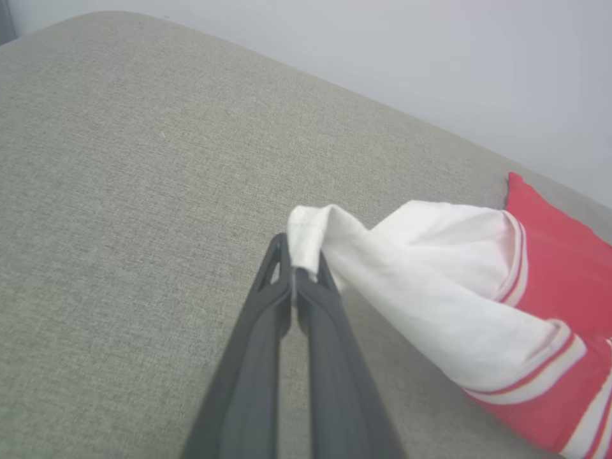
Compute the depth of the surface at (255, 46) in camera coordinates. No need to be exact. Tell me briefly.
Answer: Around 57 centimetres.
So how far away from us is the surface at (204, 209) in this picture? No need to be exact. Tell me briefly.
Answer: It's 22 centimetres away.
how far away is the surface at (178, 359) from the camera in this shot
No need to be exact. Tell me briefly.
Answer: 16 centimetres, roughly.
